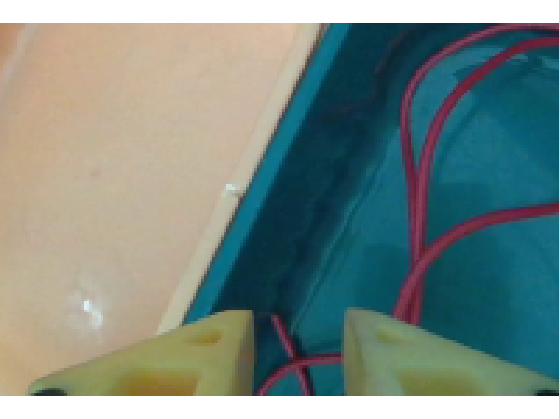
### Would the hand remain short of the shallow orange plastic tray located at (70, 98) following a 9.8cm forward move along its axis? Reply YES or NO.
YES

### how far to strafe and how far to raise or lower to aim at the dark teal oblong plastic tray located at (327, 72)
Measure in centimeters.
right: 0.7cm; up: 3.0cm

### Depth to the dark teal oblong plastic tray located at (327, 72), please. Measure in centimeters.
13.5cm

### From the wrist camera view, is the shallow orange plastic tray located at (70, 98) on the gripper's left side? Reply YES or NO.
YES

